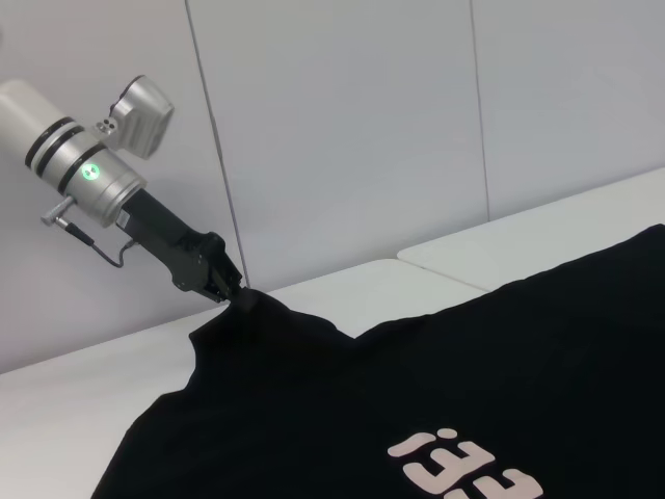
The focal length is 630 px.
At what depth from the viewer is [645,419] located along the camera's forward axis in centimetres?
42.1

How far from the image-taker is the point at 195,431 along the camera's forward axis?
1.597 feet

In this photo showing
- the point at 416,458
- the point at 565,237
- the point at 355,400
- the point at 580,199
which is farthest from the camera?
the point at 580,199

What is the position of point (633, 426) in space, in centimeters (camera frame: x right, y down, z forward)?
(19.2, 11.5, 41.6)

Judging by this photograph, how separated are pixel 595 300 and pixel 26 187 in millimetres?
603

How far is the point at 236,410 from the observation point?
1.668 ft

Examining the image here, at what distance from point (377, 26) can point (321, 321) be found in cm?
41.7

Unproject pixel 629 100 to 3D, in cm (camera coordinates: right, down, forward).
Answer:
(47.8, -24.8, 104.8)

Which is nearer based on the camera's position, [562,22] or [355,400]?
[355,400]

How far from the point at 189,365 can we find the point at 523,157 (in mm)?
619

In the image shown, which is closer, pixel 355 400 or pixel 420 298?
pixel 355 400

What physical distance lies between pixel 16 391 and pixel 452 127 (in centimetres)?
64.9

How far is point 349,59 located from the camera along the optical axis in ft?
2.71

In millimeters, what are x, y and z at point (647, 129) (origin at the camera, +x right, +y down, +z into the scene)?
(525, -206, 1080)

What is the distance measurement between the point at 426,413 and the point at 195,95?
0.48m

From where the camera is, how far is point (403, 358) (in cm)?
55.6

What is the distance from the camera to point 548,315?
23.70 inches

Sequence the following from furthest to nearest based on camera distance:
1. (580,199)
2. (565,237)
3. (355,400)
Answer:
1. (580,199)
2. (565,237)
3. (355,400)

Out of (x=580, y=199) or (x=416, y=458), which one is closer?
(x=416, y=458)

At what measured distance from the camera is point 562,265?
72.4 centimetres

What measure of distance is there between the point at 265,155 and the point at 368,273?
0.663 ft

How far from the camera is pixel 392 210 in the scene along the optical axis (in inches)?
35.61

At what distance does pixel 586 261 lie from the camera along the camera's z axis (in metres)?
0.73
